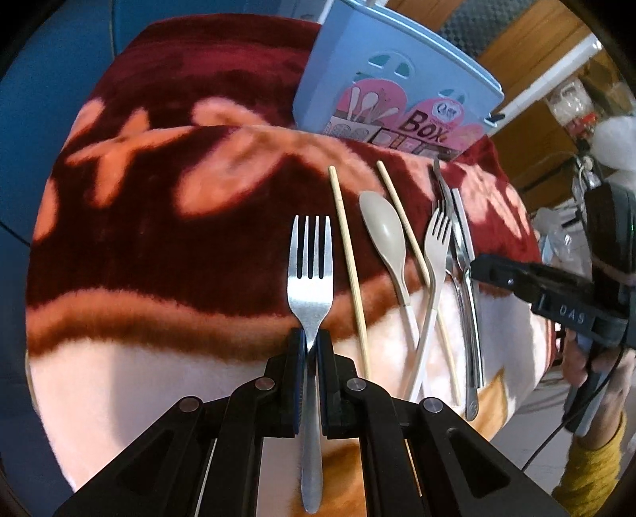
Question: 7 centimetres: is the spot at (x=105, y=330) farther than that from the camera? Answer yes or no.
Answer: yes

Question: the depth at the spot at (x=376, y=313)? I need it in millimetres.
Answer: 138 millimetres

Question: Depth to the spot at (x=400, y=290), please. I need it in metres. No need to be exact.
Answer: 0.14 metres

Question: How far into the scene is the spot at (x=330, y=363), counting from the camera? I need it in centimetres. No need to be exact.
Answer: 9 centimetres

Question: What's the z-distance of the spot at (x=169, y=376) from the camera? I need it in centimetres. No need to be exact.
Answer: 10 centimetres

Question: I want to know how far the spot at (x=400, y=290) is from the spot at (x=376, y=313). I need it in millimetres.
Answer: 21 millimetres

